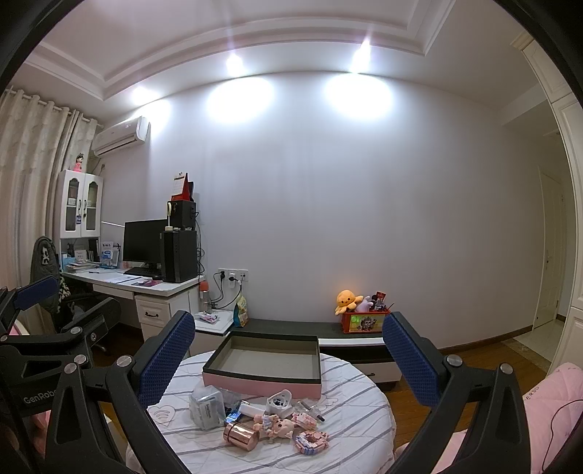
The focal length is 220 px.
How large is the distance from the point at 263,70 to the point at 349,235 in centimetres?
161.3

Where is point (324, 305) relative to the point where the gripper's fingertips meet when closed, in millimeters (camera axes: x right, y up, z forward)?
(276, -373, 1477)

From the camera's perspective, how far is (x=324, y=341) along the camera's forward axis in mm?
1306

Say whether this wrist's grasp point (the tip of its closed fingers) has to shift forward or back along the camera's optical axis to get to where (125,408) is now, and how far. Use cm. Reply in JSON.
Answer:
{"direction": "back", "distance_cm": 8.7}

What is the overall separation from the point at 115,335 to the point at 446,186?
338.6cm

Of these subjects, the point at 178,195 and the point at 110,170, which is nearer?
the point at 178,195

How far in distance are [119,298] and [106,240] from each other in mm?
625

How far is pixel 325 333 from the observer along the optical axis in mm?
1412

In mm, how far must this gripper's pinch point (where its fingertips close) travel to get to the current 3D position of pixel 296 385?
381

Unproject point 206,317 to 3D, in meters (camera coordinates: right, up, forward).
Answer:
(-0.563, -0.470, 1.452)

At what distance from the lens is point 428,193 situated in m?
1.48

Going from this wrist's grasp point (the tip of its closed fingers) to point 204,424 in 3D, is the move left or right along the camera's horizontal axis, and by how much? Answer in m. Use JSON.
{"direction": "left", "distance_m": 0.148}

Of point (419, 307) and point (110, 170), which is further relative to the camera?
point (110, 170)

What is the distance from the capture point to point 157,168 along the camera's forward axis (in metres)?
1.71

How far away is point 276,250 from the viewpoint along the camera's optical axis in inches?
63.77

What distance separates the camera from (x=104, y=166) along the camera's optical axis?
1800 millimetres

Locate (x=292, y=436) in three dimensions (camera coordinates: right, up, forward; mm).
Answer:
(9, -328, 294)

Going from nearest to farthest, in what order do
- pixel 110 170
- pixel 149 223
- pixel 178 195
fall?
pixel 178 195 → pixel 149 223 → pixel 110 170

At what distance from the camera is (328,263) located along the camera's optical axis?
5.207 feet

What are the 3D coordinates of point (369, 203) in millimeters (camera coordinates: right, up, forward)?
(599, 340, 1534)

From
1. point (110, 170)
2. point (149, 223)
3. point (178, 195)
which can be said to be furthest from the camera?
point (110, 170)

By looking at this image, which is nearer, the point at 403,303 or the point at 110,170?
the point at 403,303

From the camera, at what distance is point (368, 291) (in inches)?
61.69

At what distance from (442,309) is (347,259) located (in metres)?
0.96

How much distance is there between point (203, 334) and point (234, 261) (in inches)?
23.23

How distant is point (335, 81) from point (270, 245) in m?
1.52

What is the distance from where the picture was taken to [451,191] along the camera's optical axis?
1447mm
